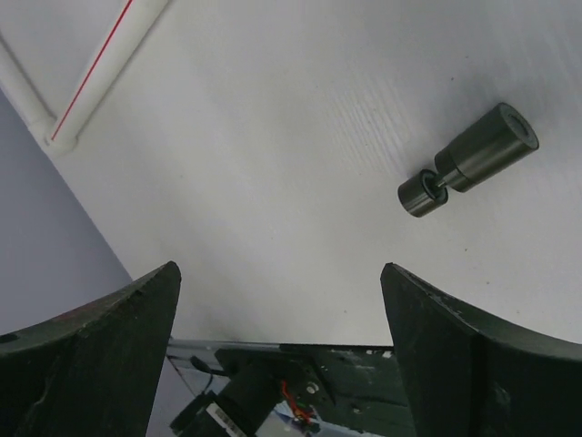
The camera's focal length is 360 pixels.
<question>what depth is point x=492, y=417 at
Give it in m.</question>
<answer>0.071m</answer>
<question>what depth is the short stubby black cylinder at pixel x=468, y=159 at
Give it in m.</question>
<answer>0.173m</answer>
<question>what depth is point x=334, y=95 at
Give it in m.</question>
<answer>0.225m</answer>
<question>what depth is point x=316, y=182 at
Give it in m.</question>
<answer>0.268m</answer>
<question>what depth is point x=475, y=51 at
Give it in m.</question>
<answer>0.171m</answer>
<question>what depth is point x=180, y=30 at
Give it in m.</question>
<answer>0.271m</answer>
